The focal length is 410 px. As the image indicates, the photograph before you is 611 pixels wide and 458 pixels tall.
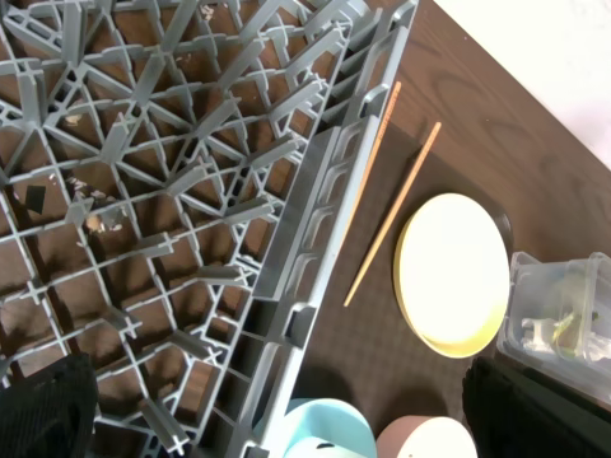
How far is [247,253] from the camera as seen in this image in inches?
14.26

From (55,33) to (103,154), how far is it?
0.310 ft

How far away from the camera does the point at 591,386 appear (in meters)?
0.607

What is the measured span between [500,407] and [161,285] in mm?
275

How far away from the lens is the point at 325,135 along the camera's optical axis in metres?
0.379

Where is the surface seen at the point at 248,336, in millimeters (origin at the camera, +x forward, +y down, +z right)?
(334, 87, -47)

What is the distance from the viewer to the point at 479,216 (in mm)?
521

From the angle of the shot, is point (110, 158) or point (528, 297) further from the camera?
point (528, 297)

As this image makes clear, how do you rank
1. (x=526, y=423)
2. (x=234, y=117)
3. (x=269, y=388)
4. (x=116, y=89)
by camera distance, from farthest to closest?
(x=234, y=117) > (x=116, y=89) > (x=269, y=388) > (x=526, y=423)

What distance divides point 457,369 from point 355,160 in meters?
0.312

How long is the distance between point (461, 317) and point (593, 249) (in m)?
0.348

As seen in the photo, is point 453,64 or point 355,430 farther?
point 453,64

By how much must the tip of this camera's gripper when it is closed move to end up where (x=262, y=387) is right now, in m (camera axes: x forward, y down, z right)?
(0.189, 0.076, -0.023)

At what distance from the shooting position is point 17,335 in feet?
0.869

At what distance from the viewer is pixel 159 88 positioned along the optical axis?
1.092 ft

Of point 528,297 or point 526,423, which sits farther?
point 528,297

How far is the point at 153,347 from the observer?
308 millimetres

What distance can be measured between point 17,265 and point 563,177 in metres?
0.725

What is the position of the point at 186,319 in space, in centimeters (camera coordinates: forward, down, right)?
(33.1, 7.4, -9.7)

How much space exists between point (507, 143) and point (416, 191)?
8.02 inches

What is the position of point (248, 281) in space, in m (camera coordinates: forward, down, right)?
(0.358, 0.046, -0.050)

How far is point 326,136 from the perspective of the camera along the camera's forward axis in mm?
375

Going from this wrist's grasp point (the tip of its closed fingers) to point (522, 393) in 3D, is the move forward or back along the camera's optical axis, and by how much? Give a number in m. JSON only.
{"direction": "back", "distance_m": 0.018}

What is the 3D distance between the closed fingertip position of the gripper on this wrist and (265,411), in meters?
0.194

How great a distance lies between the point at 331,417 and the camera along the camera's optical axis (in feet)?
1.187

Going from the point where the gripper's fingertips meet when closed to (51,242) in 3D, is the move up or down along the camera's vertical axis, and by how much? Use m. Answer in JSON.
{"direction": "up", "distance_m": 0.024}

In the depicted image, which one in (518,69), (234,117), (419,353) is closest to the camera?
(234,117)
